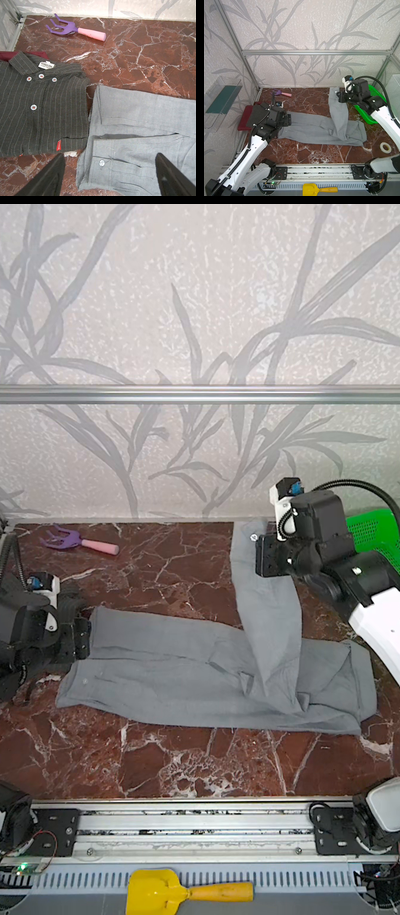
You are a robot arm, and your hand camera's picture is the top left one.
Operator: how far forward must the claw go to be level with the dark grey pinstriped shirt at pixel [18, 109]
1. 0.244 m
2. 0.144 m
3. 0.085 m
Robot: 2.
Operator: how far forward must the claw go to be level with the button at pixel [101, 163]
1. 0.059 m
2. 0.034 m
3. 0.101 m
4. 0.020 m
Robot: 3.
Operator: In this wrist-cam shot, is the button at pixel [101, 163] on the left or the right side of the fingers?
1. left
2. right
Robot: 1.
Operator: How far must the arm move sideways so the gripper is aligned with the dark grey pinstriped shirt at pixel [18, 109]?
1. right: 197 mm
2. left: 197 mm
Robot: 2.
